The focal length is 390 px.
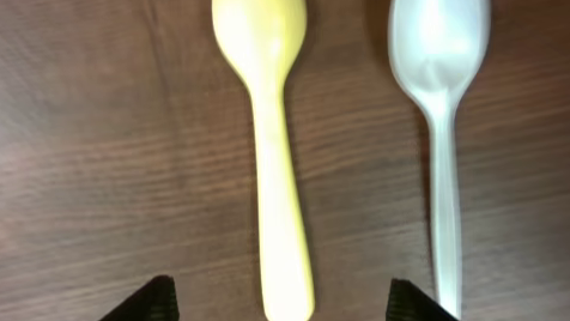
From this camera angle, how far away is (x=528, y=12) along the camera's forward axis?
0.159m

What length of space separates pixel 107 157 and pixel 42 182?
0.027m

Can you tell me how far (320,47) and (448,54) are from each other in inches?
1.90

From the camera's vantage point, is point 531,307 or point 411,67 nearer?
point 411,67

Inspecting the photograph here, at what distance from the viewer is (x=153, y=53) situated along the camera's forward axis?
14.5 cm

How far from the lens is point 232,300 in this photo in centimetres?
17.1

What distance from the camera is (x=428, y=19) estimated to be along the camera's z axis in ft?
0.459

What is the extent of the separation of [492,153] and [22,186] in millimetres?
196

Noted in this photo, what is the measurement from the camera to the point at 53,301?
6.35 inches

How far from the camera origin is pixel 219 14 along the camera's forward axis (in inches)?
5.35

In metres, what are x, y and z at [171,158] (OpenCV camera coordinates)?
(-0.045, -0.001, 0.155)

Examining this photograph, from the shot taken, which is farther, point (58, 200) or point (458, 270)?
point (458, 270)

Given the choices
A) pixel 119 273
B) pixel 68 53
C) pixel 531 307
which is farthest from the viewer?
pixel 531 307

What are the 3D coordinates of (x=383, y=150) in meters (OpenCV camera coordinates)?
(0.042, -0.004, 0.164)

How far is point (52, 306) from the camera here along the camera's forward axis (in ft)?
0.531

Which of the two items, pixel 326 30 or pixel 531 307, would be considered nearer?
pixel 326 30

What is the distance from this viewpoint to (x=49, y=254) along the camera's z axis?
157mm

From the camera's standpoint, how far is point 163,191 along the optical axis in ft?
0.515

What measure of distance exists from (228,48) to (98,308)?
0.398ft

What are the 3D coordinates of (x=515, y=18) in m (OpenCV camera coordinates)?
(0.095, -0.059, 0.159)

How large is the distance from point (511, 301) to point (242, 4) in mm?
183

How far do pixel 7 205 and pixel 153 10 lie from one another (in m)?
0.096

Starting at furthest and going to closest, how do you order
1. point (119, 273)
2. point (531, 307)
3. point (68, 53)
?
1. point (531, 307)
2. point (119, 273)
3. point (68, 53)
